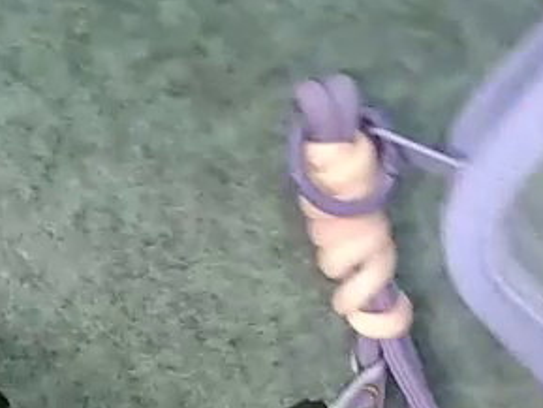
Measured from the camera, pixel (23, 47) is 17.5 cm away.
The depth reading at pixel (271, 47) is 16.7 cm.
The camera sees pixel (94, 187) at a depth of 18.4 cm.
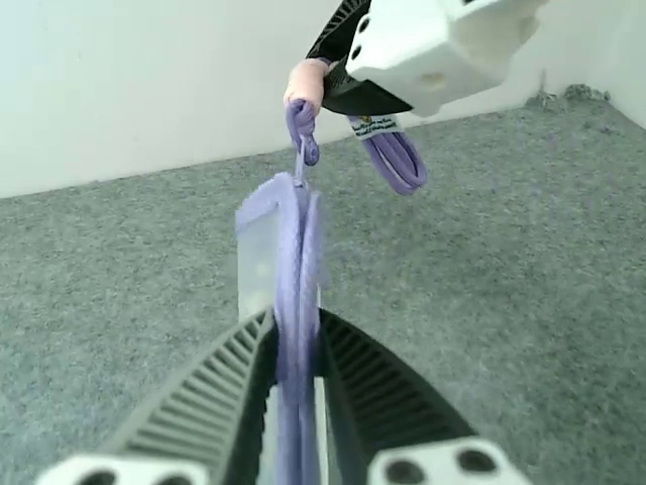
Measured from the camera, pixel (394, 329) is 36.2 cm away.
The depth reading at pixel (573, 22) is 60.6 cm.
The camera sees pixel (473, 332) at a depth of 36.5 cm.
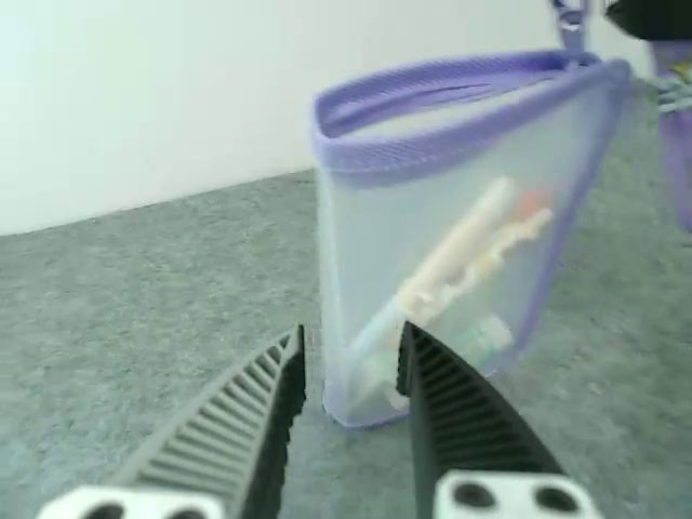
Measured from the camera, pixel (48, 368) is 32.9 cm away.
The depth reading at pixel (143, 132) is 43.2 cm.
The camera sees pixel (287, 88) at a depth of 46.3 cm.
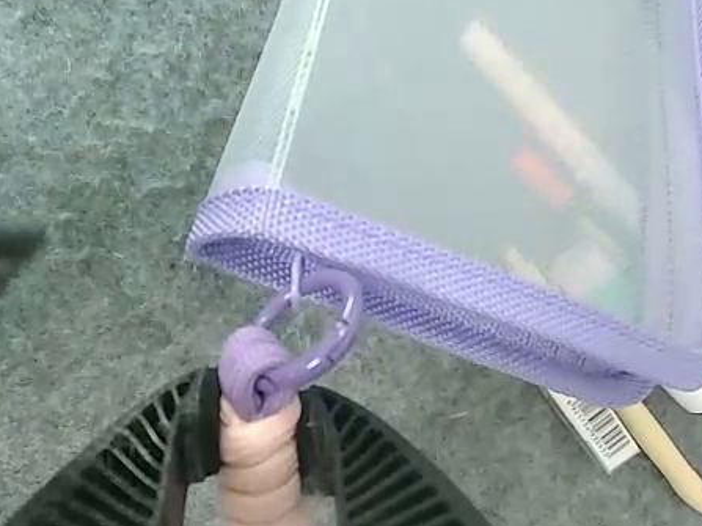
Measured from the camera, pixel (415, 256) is 14.1 cm away.
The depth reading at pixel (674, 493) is 29.8 cm.
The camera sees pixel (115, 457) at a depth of 10.0 cm.
